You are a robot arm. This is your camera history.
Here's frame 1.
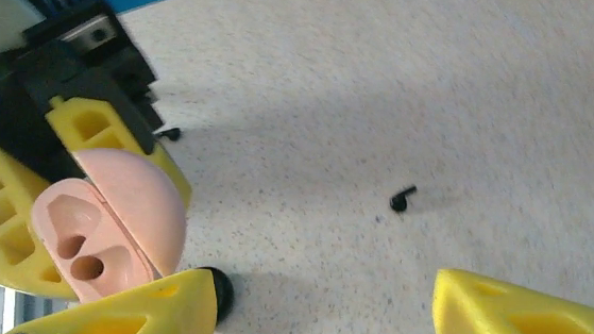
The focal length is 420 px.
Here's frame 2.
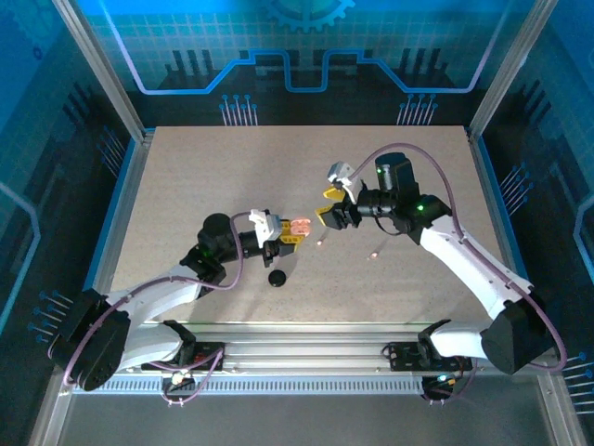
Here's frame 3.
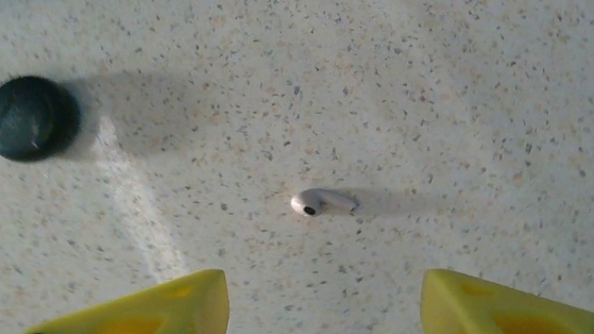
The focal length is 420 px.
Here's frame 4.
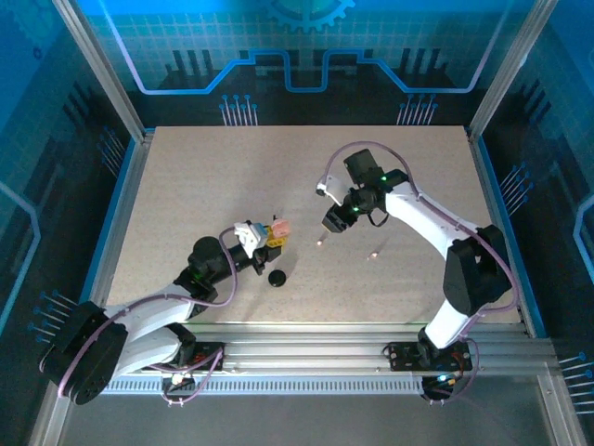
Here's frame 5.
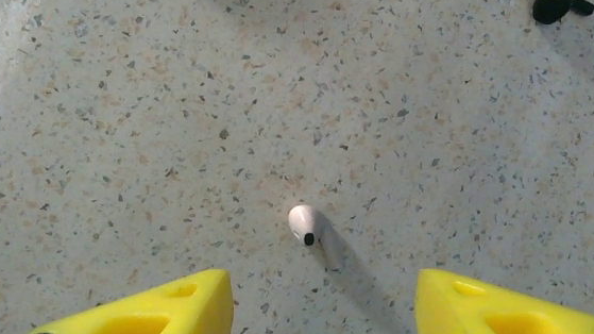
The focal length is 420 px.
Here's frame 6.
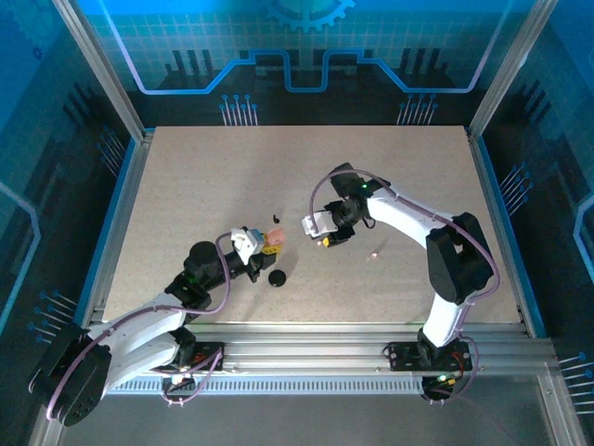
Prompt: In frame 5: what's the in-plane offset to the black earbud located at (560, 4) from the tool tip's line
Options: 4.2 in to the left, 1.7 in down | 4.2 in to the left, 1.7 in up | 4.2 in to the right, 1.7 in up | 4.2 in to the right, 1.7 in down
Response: 4.2 in to the right, 1.7 in up

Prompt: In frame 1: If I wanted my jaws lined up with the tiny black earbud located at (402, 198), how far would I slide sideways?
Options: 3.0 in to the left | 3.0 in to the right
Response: 3.0 in to the right

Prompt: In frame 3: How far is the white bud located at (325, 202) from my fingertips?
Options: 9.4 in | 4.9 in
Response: 4.9 in

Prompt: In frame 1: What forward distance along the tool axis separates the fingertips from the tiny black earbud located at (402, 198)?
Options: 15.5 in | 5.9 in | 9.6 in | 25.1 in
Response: 9.6 in

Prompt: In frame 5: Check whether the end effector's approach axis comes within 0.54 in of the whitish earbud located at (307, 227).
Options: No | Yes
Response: No

